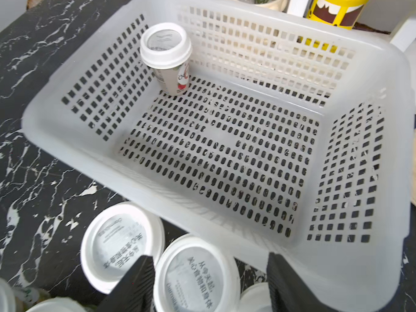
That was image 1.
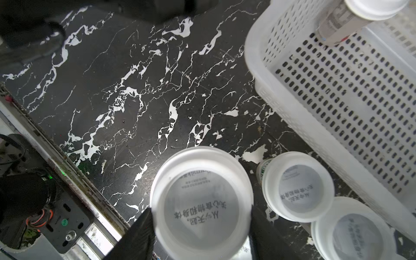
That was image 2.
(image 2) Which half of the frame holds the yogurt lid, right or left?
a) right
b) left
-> a
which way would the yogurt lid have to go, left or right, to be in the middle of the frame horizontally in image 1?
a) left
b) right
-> b
